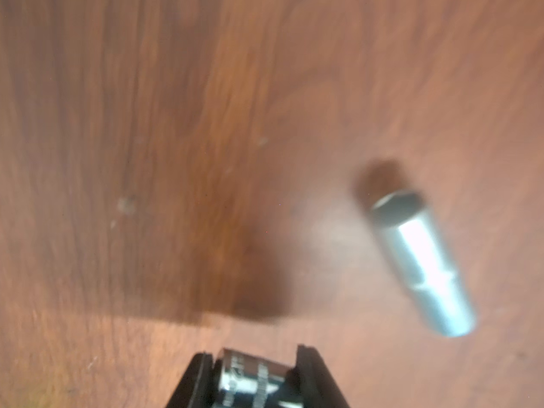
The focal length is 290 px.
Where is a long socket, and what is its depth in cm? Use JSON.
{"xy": [422, 260], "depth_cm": 8.4}
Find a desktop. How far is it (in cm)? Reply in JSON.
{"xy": [74, 108], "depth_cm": 8.0}
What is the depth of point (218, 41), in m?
0.076
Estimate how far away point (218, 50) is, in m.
0.077
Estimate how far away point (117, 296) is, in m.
0.106
